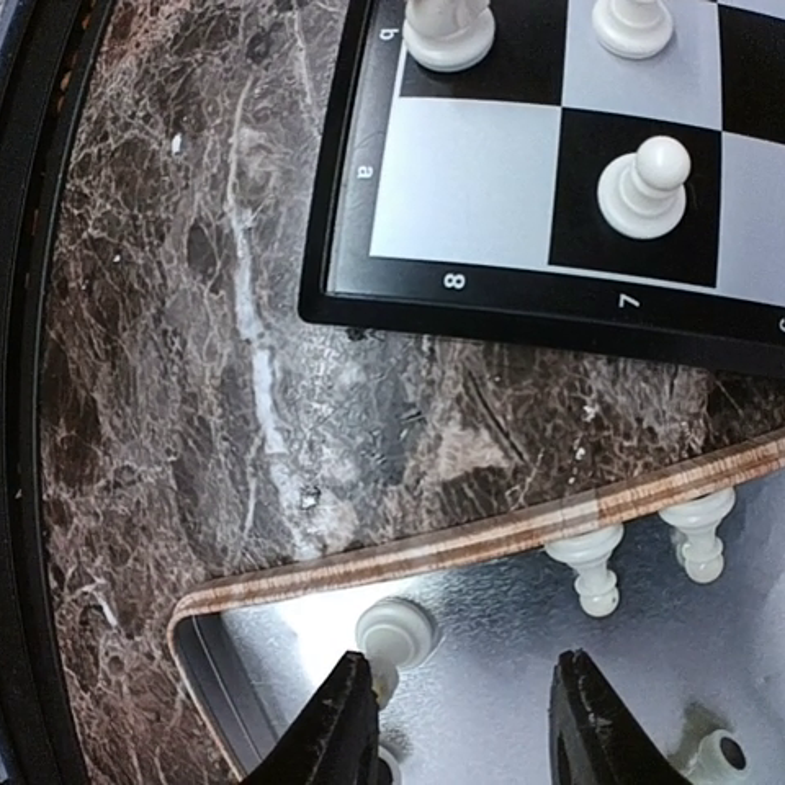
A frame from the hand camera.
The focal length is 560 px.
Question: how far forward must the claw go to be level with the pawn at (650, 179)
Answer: 19 mm in the pointing direction.

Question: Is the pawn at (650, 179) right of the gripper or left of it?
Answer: Should be right.

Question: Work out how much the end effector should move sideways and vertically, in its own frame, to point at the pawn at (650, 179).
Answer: Move 27 mm to the right and 83 mm up.

